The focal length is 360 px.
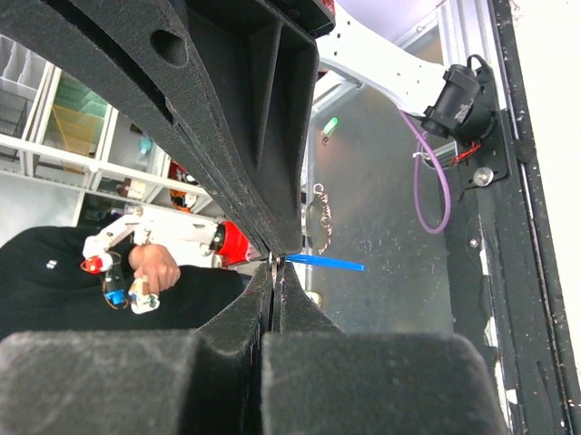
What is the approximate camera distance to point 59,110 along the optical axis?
1808 millimetres

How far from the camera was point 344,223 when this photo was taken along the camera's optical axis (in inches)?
31.17

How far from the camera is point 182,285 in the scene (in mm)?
1036

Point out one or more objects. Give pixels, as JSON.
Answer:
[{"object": "blue tag", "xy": [327, 263]}]

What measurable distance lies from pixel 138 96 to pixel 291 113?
57 mm

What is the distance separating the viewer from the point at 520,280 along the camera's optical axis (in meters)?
0.469

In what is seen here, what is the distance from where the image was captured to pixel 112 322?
2.905 ft

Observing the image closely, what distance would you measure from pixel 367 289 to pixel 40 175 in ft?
7.054

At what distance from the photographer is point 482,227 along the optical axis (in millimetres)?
525

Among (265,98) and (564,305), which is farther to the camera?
(564,305)

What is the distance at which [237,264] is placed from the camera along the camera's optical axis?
1.118 meters

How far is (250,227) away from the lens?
5.01 inches

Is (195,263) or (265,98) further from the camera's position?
(195,263)

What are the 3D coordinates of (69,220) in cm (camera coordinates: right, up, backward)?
(-143.3, -0.7, -226.4)

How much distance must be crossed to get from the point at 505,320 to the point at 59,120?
6.876 feet

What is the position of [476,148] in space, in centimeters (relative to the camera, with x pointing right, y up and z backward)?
(28.5, 11.1, -55.1)

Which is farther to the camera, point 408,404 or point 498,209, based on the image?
point 498,209

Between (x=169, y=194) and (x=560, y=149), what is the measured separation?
7.187ft
